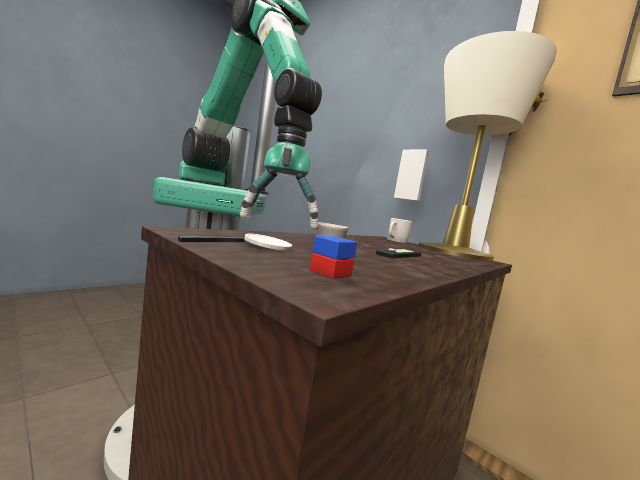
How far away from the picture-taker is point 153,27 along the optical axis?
91.05 inches

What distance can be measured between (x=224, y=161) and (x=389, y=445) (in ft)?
2.78

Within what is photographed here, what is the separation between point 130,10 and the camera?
7.179ft

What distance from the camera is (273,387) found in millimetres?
350

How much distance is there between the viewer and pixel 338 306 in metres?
0.32

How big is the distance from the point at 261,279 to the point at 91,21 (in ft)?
9.07

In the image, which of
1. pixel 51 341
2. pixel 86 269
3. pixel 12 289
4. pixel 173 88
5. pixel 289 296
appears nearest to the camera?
pixel 289 296

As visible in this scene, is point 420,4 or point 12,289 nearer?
point 420,4

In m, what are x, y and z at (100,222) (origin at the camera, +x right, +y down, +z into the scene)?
(-1.747, -0.139, 2.313)

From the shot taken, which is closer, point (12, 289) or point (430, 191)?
point (430, 191)

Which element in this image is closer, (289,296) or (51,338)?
(289,296)

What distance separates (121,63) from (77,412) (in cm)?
235.3

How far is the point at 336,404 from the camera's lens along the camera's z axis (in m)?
0.35

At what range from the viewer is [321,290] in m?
0.37

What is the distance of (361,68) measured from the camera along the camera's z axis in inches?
74.97

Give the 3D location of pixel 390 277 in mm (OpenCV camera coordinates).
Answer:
(125, 67, 517)

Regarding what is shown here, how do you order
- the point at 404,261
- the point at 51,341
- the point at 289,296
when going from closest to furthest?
the point at 289,296, the point at 404,261, the point at 51,341

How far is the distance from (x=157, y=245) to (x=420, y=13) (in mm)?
1897

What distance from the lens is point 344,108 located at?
6.540 ft

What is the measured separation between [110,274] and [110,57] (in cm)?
167.9

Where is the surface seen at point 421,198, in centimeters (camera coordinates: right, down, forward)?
(56.7, -23.2, 162.4)

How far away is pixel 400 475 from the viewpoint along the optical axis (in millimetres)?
606

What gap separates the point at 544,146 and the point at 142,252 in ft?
9.47
